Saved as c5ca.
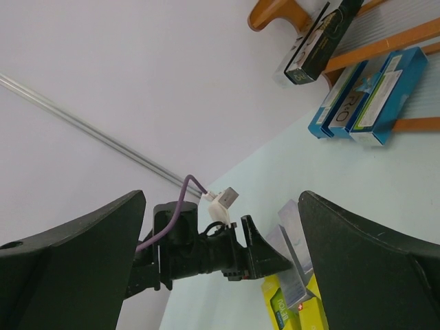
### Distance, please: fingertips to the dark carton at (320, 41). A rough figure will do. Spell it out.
Four hundred twenty-seven millimetres

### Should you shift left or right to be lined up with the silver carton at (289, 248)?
Right

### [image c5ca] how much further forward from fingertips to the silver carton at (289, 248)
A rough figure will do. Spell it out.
One hundred twenty-one millimetres

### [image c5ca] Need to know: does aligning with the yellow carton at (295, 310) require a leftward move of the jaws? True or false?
False

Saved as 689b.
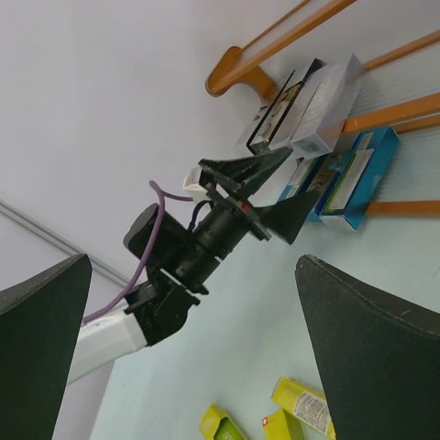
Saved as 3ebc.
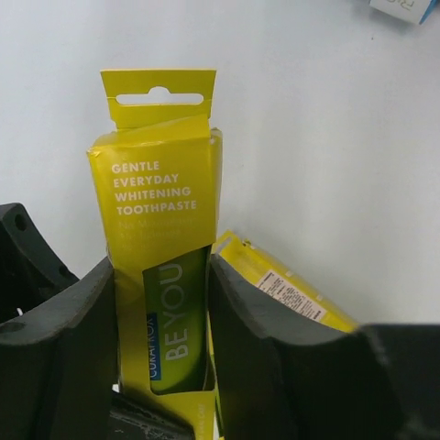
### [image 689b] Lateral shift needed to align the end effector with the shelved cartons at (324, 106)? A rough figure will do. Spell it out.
Right one hundred seventy millimetres

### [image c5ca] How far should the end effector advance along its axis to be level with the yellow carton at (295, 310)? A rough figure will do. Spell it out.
Eighteen millimetres

